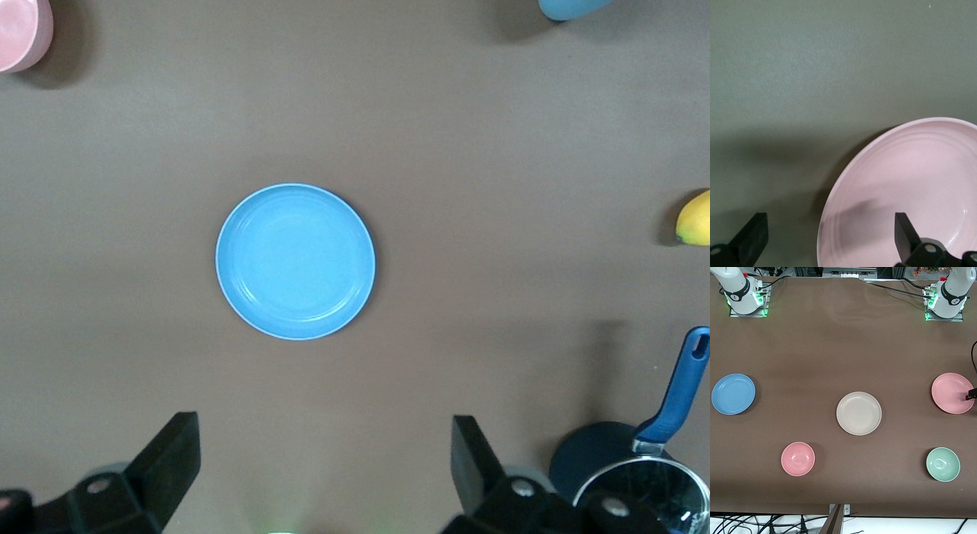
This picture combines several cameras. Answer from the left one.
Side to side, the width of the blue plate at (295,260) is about 8.0 in.
